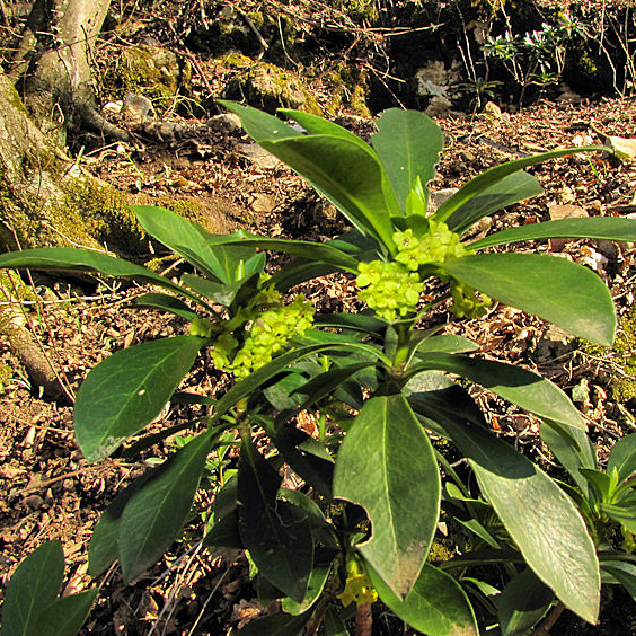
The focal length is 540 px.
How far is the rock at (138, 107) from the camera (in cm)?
356.4
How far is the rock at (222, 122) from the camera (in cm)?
350.6
